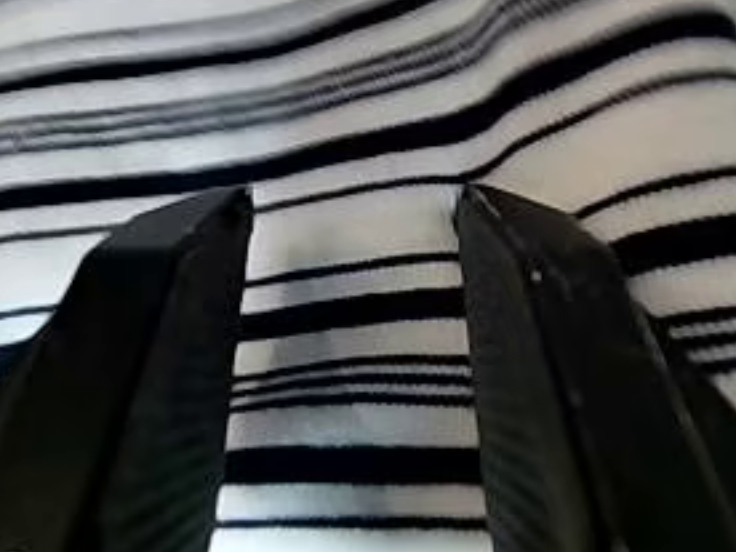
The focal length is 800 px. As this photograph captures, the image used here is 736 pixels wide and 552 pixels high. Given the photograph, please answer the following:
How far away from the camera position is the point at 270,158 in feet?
0.39

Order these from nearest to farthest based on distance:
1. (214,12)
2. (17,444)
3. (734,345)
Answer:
(17,444) < (734,345) < (214,12)

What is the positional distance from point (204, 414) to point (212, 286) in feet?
0.04

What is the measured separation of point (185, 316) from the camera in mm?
74

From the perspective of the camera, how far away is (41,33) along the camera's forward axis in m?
0.14

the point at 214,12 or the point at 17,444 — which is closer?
the point at 17,444

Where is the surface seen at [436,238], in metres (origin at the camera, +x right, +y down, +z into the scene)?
(0.009, -0.005, 0.105)

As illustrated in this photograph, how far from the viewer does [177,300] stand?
73mm

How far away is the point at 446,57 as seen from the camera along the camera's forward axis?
0.356 feet

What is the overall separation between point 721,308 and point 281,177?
61mm

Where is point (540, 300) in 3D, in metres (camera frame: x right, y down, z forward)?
(0.015, 0.002, 0.069)

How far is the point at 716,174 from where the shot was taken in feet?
0.30

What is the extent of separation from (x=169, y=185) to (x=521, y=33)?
0.06 meters

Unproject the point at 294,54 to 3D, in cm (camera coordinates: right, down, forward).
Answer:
(-1.1, -3.4, 12.0)

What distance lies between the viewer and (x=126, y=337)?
0.221 feet

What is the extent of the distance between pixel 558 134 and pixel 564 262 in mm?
33

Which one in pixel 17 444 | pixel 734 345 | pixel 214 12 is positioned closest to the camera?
pixel 17 444

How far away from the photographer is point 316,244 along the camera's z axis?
0.11 meters

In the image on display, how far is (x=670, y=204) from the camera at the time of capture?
9.2 cm

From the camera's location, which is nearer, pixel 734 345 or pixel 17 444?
pixel 17 444

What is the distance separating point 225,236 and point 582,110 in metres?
0.05
